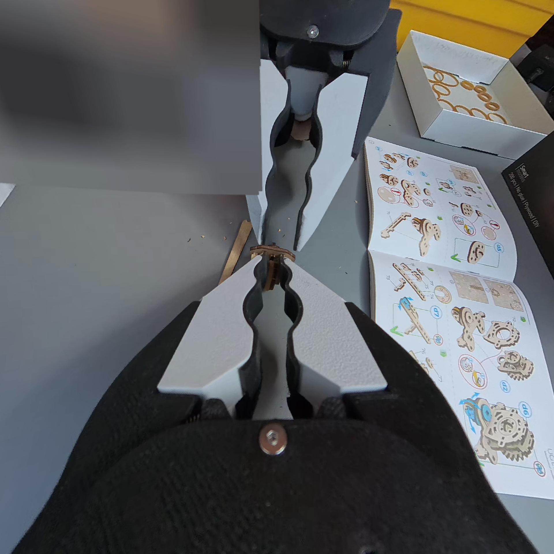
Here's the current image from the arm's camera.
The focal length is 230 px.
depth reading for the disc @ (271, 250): 15.2 cm
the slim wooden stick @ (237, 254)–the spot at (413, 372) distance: 13.3 cm
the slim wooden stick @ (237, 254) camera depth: 17.2 cm
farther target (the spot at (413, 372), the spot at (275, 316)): The spot at (275, 316)
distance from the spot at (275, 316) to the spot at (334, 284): 5.4 cm
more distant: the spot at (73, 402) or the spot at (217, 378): The spot at (73, 402)
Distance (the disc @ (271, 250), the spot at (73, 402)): 13.6 cm
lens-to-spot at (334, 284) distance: 18.0 cm
